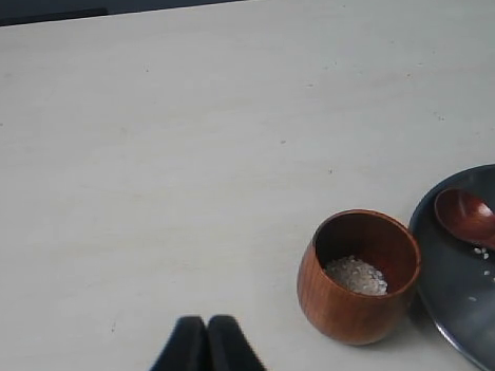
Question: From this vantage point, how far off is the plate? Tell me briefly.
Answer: Roughly 0.384 meters.

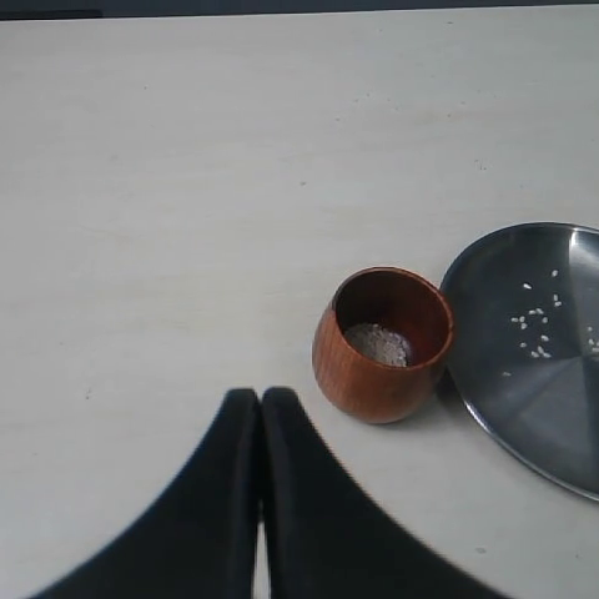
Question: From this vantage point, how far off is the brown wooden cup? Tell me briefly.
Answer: Roughly 0.340 meters.

